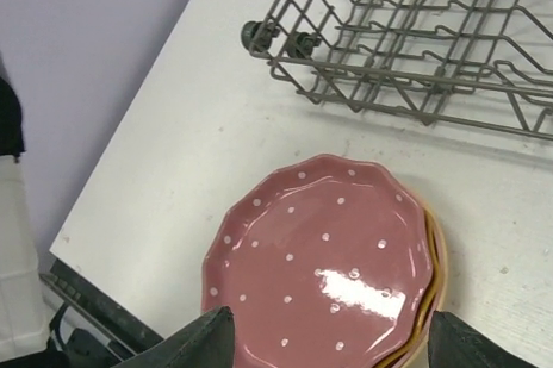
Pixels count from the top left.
To move the rack @ (474,49) toward the middle of the image, do I slide it right or left? Answer: left
If the camera rolled a half turn around its lens axis, which side of the image would the rack @ (474,49) be on, right or left? Answer: left
